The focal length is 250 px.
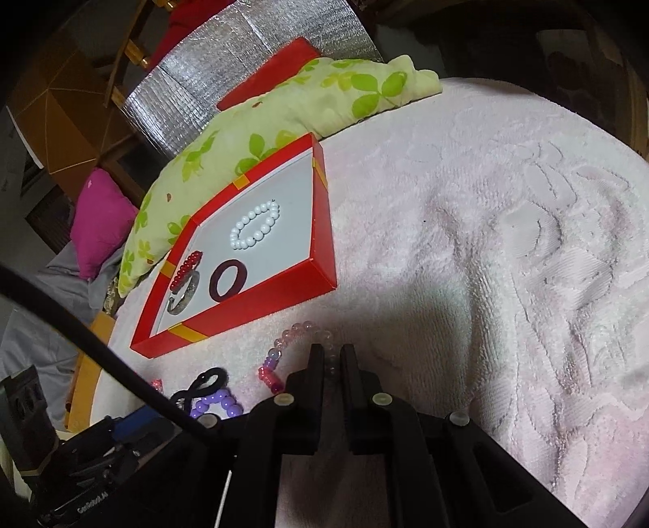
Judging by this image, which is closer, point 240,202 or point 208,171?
point 240,202

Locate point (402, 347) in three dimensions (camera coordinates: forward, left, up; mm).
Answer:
(112, -35, -29)

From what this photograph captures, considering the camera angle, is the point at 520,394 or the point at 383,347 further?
the point at 383,347

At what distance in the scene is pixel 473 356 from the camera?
0.089m

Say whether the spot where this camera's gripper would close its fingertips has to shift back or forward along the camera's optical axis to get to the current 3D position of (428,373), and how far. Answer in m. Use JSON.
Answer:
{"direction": "back", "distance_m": 0.032}

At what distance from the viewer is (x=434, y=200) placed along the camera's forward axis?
0.164 meters

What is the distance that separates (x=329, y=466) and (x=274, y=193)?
0.285 meters

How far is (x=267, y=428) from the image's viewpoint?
64 millimetres

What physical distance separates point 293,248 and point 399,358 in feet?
0.417

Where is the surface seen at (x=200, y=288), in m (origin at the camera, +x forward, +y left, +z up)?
(0.249, 0.142, -0.004)

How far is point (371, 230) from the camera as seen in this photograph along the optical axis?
177 mm

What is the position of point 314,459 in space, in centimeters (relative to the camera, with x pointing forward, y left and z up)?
(9.9, 0.7, -8.4)

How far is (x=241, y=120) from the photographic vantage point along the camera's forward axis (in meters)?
0.347

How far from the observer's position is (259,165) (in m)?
0.339

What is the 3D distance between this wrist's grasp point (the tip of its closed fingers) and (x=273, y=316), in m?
0.058

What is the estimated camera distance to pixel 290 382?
0.314ft

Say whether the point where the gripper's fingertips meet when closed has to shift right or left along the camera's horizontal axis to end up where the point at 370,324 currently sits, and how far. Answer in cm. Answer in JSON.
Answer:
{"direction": "right", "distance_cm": 2.0}

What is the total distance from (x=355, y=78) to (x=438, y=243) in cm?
33.8

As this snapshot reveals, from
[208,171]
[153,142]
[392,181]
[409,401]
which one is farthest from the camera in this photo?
[153,142]

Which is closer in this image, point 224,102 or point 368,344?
point 368,344

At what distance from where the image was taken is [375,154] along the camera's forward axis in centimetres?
24.7

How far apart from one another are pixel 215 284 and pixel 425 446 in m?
0.229

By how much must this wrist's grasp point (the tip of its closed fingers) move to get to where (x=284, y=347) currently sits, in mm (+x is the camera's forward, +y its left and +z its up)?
(20, 29, -1)

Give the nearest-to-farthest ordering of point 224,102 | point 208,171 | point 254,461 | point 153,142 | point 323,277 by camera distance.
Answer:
point 254,461
point 323,277
point 208,171
point 224,102
point 153,142

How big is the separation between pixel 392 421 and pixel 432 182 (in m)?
0.179

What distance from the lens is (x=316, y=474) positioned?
9.3 centimetres

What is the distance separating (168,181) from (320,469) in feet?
1.857
